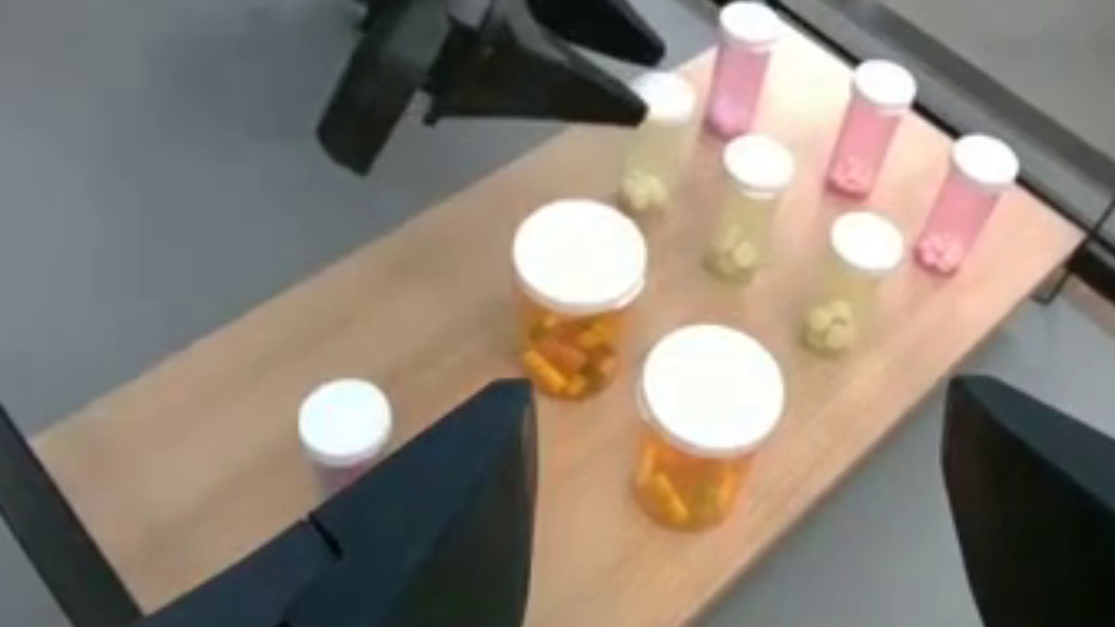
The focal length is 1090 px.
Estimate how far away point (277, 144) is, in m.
0.520
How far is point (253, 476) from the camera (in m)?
0.368
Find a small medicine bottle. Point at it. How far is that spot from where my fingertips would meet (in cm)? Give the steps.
Where the fingertips would meet: at (771, 444), depth ≈ 10.9 cm
Small medicine bottle: at (711, 373), depth ≈ 34.0 cm
Ahead = object depth − fingertip depth = 34.0 − 10.9 = 23.1 cm
Right of the fingertips ≈ 0.4 cm
Down from the fingertips ≈ 1.7 cm
Distance = √(ahead² + right² + down²) = √(23.1² + 0.4² + 1.7²) = 23.2 cm
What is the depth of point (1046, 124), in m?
1.769
